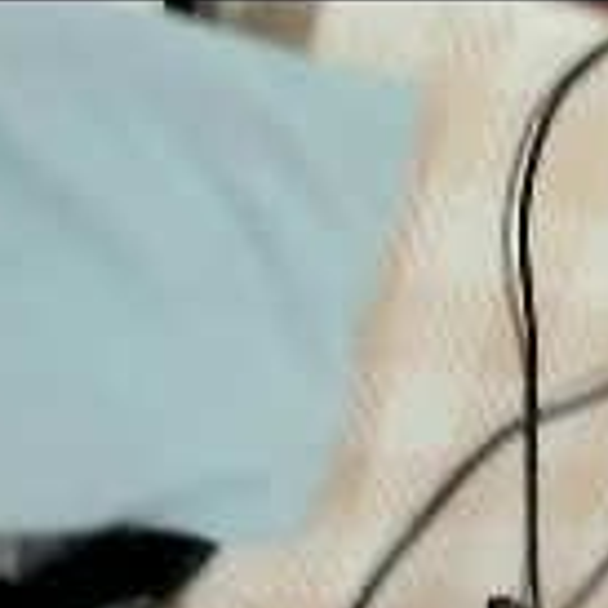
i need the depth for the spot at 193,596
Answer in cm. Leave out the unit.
41.2

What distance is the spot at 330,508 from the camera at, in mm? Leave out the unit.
431

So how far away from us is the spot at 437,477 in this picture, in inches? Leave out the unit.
18.0

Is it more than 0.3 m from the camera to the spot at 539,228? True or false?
True.

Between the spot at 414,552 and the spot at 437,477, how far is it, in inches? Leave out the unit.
1.6

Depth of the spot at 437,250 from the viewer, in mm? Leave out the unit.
412

